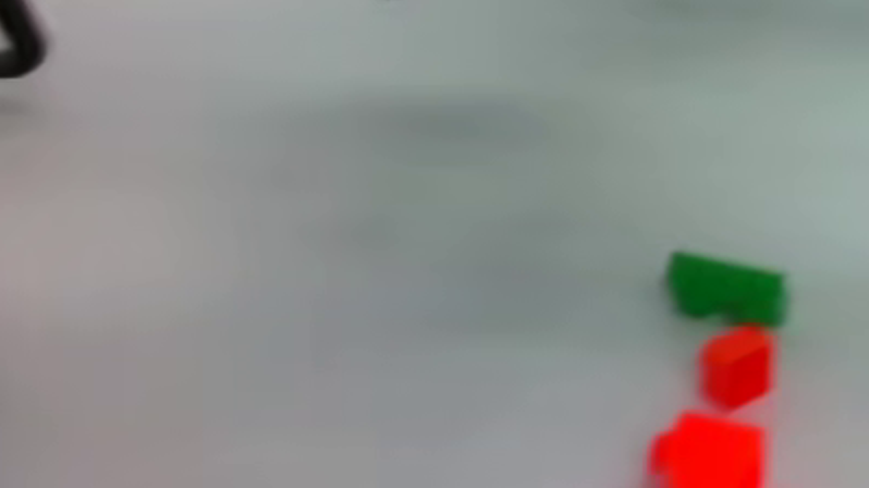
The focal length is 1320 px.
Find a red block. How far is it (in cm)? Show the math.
Location: (711, 460)
Edge pixels: (652, 472), (763, 472)
Size in the image = 763 - 652 = 111 px
Actual size ~ 2.4 cm
Distance from the camera = focal length * actual size / size in the image = 1320 * 2.4 / 111 = 28.5 cm
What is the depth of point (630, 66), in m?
0.534
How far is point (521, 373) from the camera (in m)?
0.335
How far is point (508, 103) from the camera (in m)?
0.496
